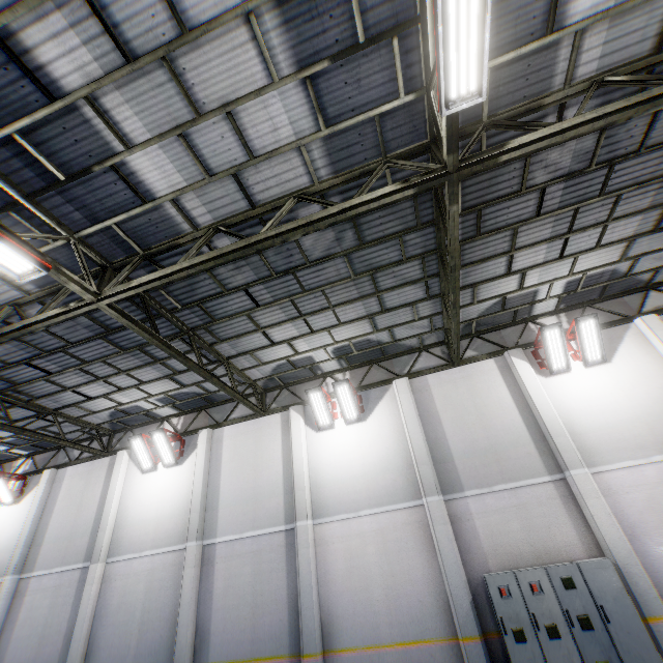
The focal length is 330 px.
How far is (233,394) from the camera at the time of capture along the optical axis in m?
11.3

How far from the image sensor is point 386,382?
1223 centimetres

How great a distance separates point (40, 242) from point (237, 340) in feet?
17.5

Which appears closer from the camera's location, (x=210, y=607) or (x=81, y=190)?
(x=81, y=190)

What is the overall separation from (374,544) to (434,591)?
6.06 ft

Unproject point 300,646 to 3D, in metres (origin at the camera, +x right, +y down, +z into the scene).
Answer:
(-0.83, 8.53, 8.96)

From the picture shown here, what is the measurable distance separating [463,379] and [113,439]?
15174 mm

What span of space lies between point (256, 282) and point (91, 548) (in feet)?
40.4

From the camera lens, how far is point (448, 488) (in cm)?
984

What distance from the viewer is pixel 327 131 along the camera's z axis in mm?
5965

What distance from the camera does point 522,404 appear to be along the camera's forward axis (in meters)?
10.4

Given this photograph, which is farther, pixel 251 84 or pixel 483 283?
pixel 483 283

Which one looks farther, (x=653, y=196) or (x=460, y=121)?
(x=653, y=196)

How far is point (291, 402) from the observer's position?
1311 cm

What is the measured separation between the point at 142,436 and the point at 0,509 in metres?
8.44

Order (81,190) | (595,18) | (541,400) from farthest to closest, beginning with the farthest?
1. (541,400)
2. (81,190)
3. (595,18)

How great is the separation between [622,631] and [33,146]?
14.6m

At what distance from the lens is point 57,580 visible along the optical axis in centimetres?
1217

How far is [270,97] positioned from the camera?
5512 millimetres

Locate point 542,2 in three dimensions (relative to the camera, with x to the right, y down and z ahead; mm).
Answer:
(3155, -4922, 4961)

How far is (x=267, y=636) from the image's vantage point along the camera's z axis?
9312 mm

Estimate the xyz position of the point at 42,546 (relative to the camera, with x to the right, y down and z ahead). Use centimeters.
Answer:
(-1142, 851, 1312)

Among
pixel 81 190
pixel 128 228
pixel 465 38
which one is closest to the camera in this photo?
pixel 465 38
